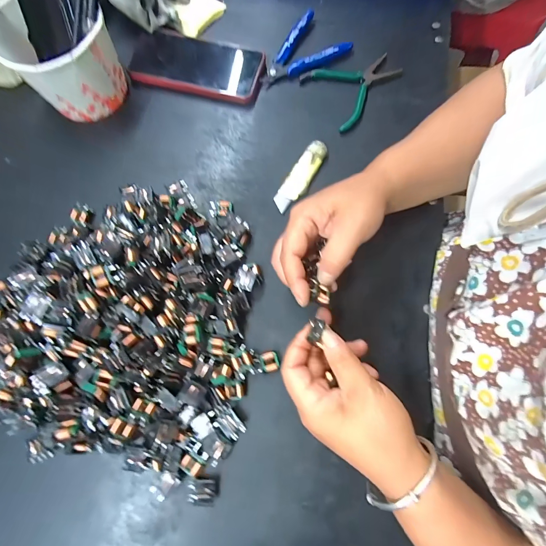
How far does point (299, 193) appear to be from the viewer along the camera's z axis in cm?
33.9

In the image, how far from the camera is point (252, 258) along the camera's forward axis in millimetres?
326

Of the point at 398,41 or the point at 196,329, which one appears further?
the point at 398,41

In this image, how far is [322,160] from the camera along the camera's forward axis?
0.345m

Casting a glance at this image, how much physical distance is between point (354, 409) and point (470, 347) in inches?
3.66

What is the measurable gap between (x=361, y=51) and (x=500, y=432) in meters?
0.437

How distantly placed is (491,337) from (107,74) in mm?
444

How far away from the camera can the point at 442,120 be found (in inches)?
11.48

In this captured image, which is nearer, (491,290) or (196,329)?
(491,290)

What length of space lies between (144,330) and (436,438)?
283mm

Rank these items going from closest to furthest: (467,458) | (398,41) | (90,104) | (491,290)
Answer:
(491,290) < (467,458) < (90,104) < (398,41)

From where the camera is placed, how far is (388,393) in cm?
21.8

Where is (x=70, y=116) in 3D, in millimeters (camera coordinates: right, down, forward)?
(-242, -188, 364)

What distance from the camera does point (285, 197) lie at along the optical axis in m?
0.339

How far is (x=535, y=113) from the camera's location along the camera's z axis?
194 mm

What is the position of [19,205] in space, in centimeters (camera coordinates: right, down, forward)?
(-29.0, -7.7, 34.8)

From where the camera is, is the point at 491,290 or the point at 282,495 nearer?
the point at 491,290

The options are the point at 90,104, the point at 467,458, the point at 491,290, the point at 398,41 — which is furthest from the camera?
the point at 398,41

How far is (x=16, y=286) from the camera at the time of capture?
0.954 feet

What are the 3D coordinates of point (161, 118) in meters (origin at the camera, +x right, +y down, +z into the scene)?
(-0.138, -0.191, 0.376)

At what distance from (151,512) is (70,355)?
155mm

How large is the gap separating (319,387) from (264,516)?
5.53 inches

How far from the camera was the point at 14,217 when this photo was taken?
34.4 cm
